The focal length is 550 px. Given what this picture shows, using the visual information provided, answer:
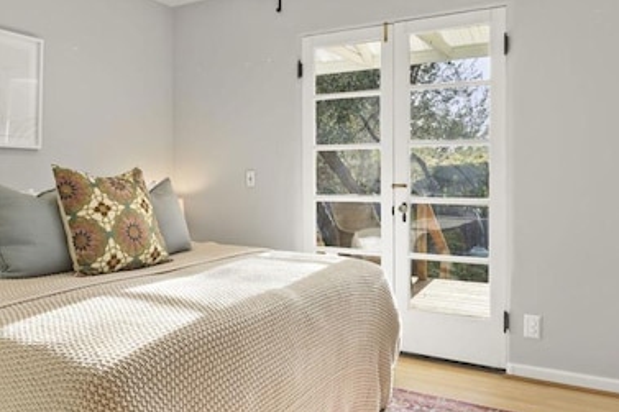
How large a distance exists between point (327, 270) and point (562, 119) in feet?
4.93

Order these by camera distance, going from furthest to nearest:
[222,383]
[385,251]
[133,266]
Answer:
[385,251] > [133,266] > [222,383]

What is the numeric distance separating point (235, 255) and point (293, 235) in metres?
0.92

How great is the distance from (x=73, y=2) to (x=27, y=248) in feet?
6.07

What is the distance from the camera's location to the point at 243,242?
3894 mm

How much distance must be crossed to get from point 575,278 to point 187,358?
7.41ft

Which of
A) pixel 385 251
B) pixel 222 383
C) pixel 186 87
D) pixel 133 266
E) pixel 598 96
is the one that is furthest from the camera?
pixel 186 87

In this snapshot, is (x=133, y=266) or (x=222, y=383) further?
(x=133, y=266)

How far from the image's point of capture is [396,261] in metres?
3.38

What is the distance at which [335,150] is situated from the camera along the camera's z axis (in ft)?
11.6

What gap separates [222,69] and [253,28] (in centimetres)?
37

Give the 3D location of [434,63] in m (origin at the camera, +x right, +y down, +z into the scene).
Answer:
(0.72, -0.83, 3.22)

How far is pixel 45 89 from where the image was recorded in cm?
309

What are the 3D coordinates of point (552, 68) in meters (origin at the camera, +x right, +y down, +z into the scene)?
(1.25, -0.72, 2.93)

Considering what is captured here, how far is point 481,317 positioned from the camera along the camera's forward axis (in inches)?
126

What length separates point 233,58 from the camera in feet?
12.6

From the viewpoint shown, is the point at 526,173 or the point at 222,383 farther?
the point at 526,173

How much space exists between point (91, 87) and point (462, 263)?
251cm

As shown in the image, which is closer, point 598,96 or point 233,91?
point 598,96

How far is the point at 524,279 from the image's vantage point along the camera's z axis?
10.0ft

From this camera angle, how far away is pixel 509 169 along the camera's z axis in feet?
10.0

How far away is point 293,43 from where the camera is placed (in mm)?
3619

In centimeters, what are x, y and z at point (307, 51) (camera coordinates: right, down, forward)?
(-2, -102, 359)
